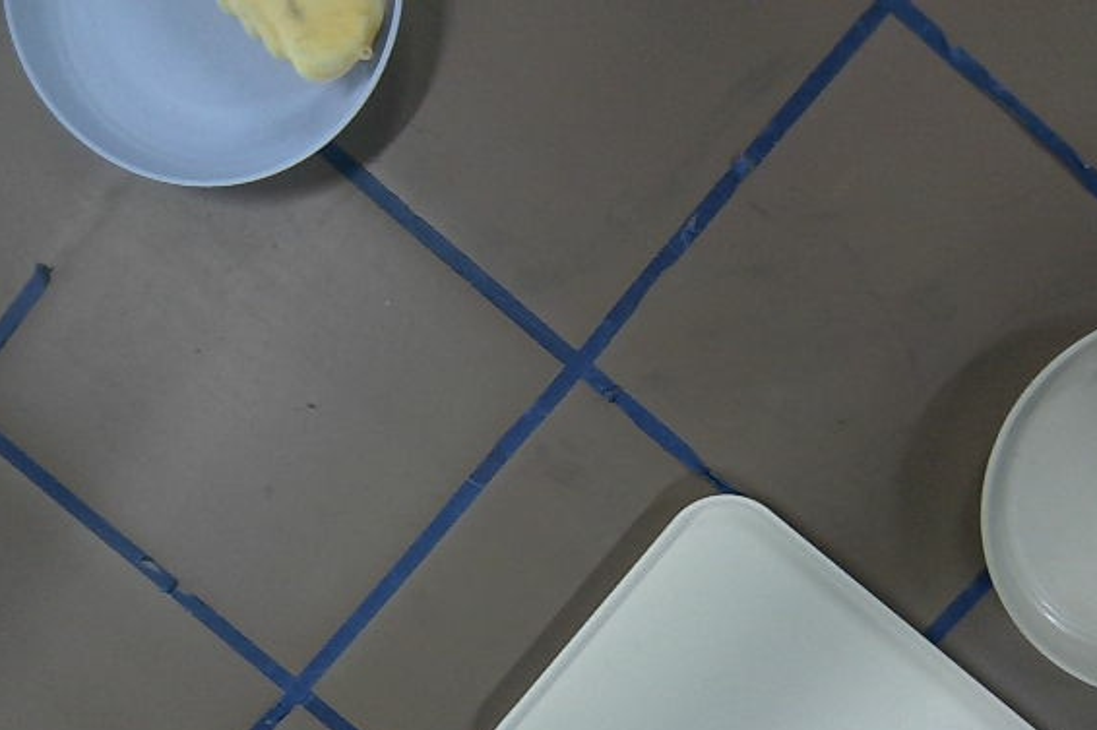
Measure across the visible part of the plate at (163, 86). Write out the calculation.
True span ≈ 16.5 cm
Edges: (39, 92), (369, 92)
Apparent span = 369 - 39 = 330 px
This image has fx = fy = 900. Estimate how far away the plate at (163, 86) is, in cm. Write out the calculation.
Distance = focal length · true span / apparent span = 900 · 16.5 / 330 = 45.0 cm
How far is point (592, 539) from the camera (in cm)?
48.4
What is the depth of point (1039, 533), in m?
0.469
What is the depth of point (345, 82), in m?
0.452
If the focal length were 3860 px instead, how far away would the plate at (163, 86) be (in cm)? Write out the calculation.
Distance = focal length · true span / apparent span = 3860 · 16.5 / 330 = 193.0 cm
